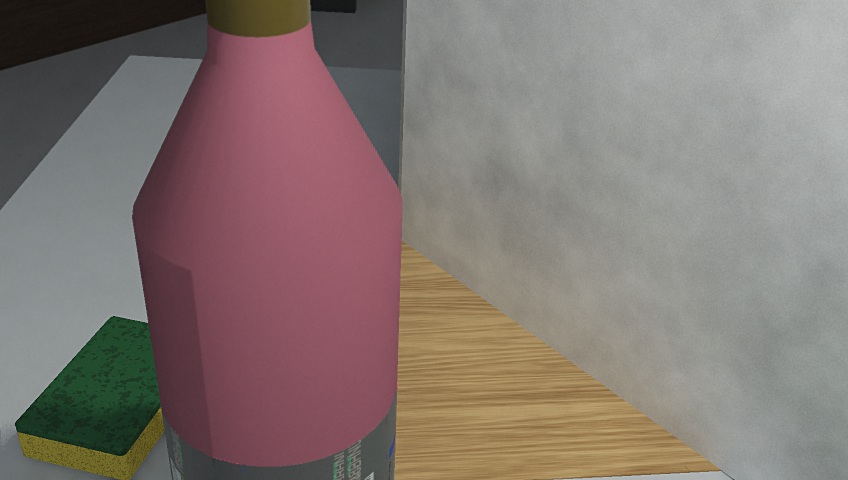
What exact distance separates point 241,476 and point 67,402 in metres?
0.242

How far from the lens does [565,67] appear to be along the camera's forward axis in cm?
52.2

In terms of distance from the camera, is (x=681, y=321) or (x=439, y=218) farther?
(x=439, y=218)

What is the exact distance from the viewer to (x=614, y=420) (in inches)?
21.98

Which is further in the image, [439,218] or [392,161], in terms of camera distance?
[392,161]

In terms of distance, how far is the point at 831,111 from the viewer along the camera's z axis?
40.6 cm

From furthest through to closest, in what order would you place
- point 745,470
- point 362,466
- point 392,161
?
1. point 392,161
2. point 745,470
3. point 362,466

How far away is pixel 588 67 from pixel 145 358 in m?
0.306

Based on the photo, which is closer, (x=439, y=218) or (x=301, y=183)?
(x=301, y=183)

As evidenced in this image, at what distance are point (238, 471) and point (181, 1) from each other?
326.9 centimetres

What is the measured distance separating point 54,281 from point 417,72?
0.966 ft

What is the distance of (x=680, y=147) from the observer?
1.566ft

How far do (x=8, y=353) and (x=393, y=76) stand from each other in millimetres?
519

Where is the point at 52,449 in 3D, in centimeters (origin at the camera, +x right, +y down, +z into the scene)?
(-20.1, 11.3, 50.3)

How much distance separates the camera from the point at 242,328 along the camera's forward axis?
0.922 feet

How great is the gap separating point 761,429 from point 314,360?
302 millimetres

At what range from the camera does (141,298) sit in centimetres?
64.3

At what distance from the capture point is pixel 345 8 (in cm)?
349.4

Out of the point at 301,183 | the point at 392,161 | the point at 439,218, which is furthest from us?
the point at 392,161

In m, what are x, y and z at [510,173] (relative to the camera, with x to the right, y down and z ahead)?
(0.055, -0.042, 0.589)

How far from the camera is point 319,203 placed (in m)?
0.275

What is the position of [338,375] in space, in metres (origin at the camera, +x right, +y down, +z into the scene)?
(-0.028, 0.044, 0.301)

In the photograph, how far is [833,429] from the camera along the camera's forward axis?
1.506 feet
